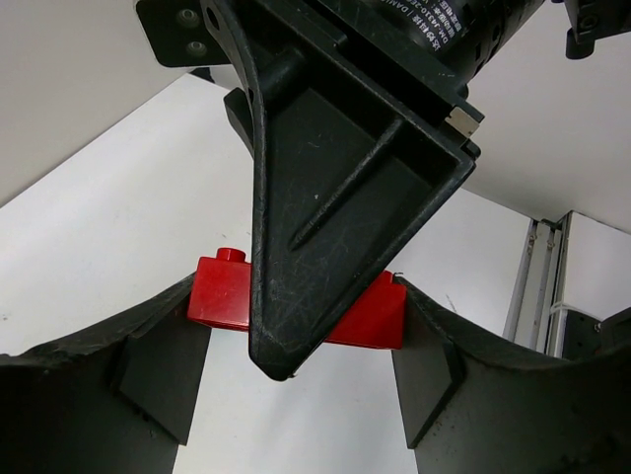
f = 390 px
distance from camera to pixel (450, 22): 136mm.
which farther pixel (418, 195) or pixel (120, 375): Pixel (418, 195).
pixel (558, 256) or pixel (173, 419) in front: Pixel (173, 419).
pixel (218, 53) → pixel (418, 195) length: 129mm.
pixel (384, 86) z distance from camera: 122mm.
